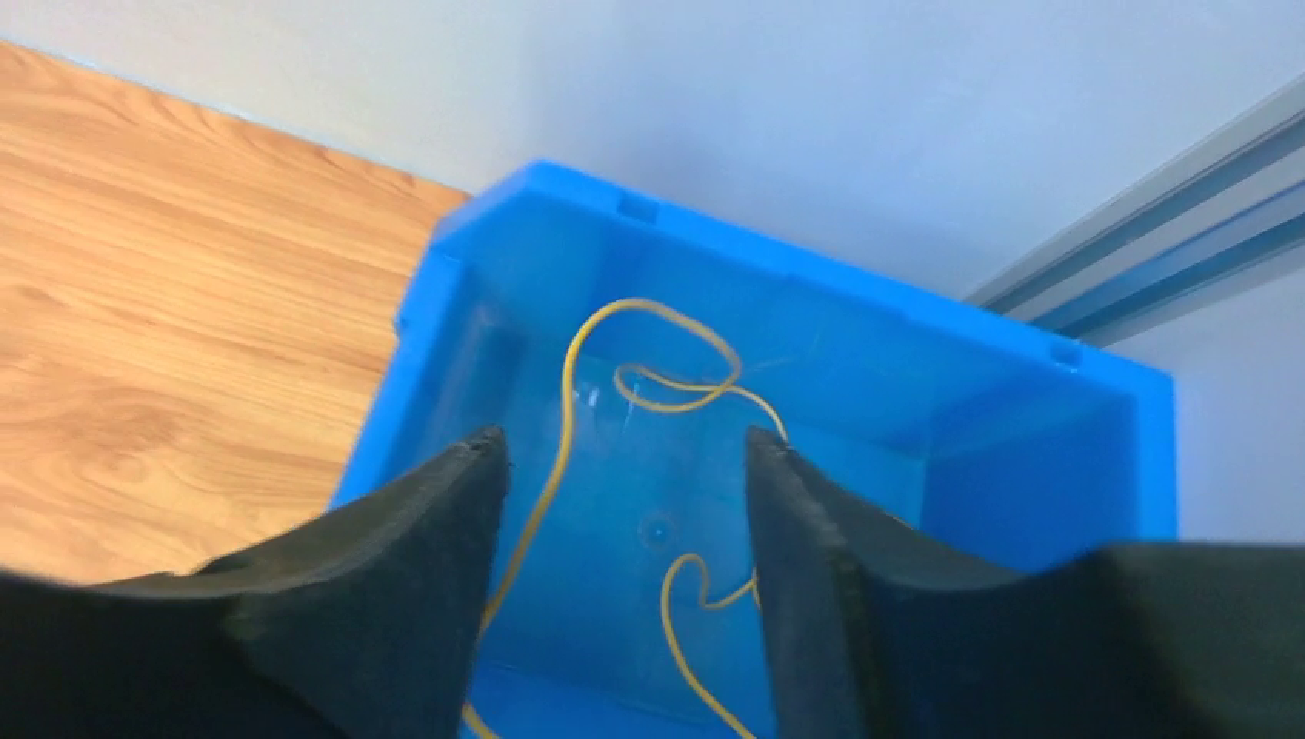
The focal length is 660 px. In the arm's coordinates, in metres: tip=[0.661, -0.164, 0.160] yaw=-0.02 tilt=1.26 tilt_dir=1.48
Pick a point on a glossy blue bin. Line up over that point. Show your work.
Glossy blue bin: at (984, 399)
Where the gripper would land: (565, 523)
Offset right in the picture ≈ 0.132 m
Offset up in the picture ≈ 0.034 m
Picture right, in the arm's axes = (cos(yaw), sin(yaw)) = (cos(-0.02), sin(-0.02)) = (1.000, -0.020)
Picture up, in the arm's axes = (-sin(yaw), cos(yaw)) = (0.020, 1.000)
Move = offset right * picture right + offset up * picture up = 0.132 * (1.000, -0.020) + 0.034 * (0.020, 1.000) = (0.133, 0.031) m
Goal = tip + move = (0.661, -0.164) + (0.133, 0.031) = (0.794, -0.133) m
Distance to move = sqrt(0.133^2 + 0.031^2) = 0.137 m
Lined up already (within 0.02 m)? 0.137 >= 0.02, so no
